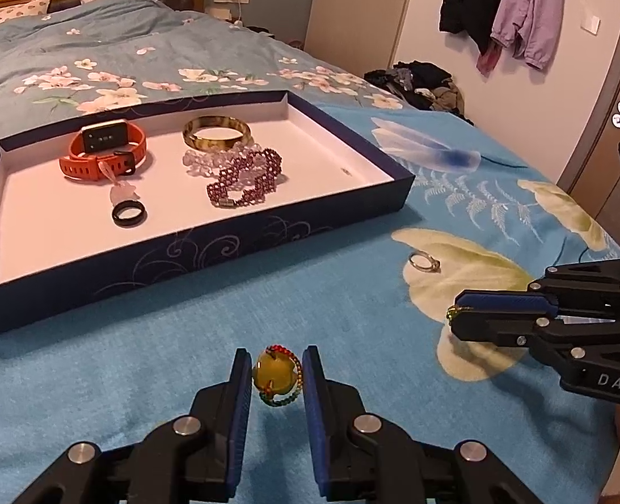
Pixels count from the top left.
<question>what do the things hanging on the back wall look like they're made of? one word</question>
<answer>fabric</answer>
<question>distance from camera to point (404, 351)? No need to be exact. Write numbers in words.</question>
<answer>seventeen centimetres</answer>
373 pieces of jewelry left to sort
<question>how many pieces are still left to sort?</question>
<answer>373 pieces</answer>
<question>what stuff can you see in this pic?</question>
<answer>a dark-edged tray with a red-orange banded watch, a bangle, beaded bracelets, a pink piece and a black ring, plus a silver ring on the bed, two black grippers, and some clothes in the back.</answer>
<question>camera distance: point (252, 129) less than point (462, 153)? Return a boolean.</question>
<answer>true</answer>
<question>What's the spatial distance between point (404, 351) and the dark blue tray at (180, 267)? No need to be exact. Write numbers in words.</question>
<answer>twelve centimetres</answer>
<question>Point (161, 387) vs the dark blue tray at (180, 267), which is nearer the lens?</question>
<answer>point (161, 387)</answer>
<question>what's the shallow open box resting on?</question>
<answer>the bed with the flowery cover</answer>
